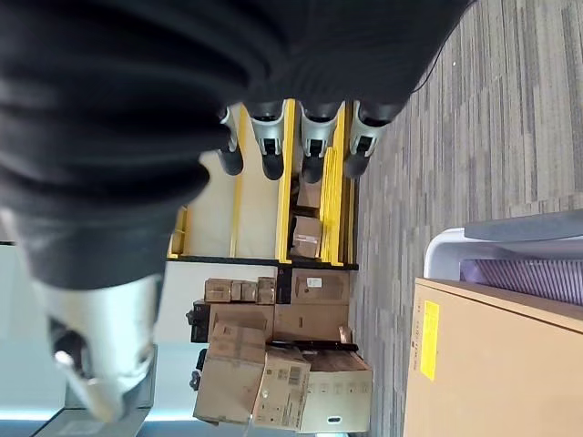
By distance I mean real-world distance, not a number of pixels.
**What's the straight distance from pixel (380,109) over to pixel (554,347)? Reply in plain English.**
The distance of pixel (380,109) from pixel (554,347) is about 28.7 centimetres.

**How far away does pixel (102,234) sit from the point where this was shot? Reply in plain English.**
Pixel (102,234) has a depth from the camera of 6.7 centimetres.

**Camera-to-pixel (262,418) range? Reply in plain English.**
The distance between the camera and pixel (262,418) comes out to 150.0 centimetres.

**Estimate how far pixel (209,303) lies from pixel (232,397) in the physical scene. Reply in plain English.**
The Euclidean distance from pixel (232,397) to pixel (209,303) measures 64.2 centimetres.

